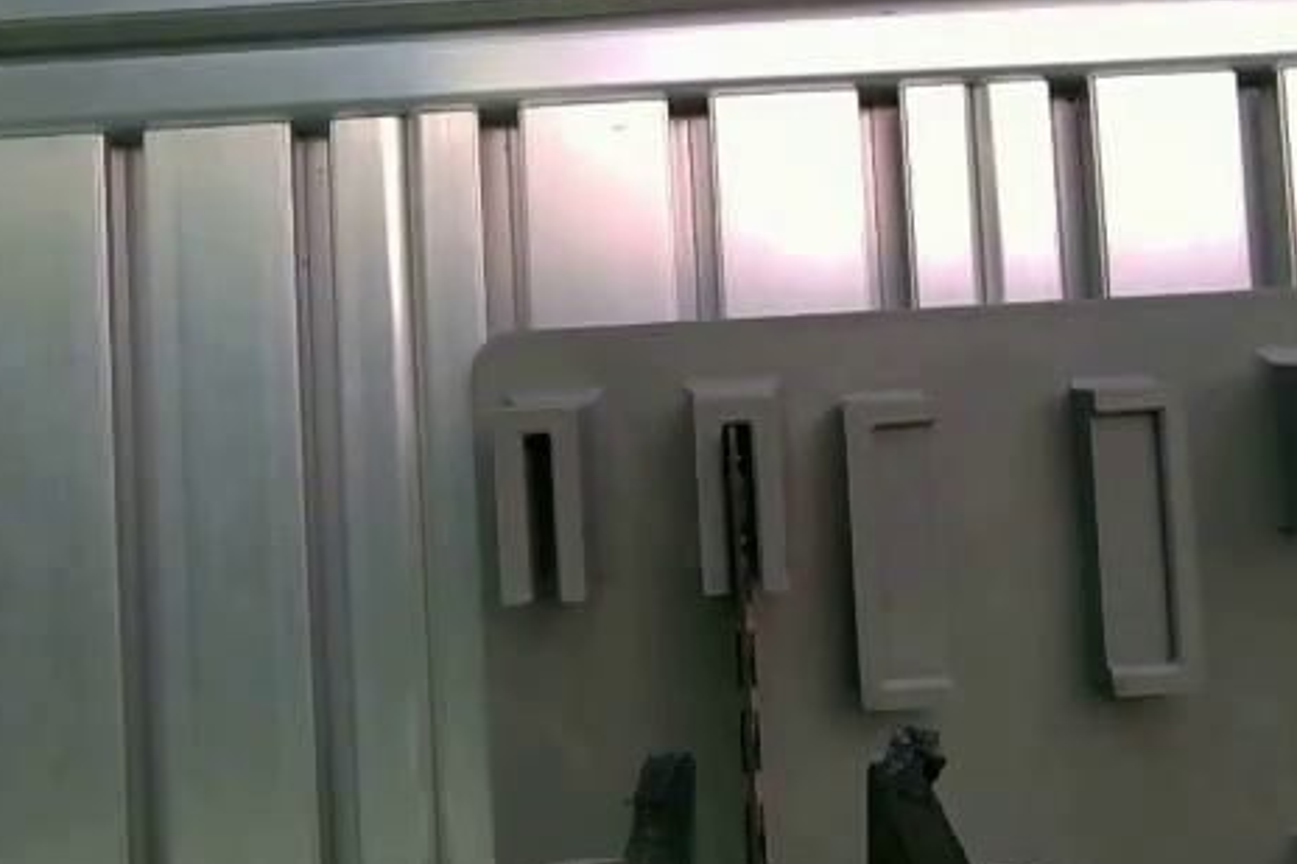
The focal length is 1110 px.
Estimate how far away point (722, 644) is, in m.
0.22
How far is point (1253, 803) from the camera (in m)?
0.22
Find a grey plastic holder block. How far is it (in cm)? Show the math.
Location: (1139, 563)
Endpoints: (1127, 380), (1151, 695)
Size in pixels = √((1151 - 1127)² + (695 - 380)²) = 316 px
Real size ≈ 6.0 cm
Distance = focal length · real size / size in pixels = 1110 · 6.0 / 316 = 21.1 cm
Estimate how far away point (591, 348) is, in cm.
22.2
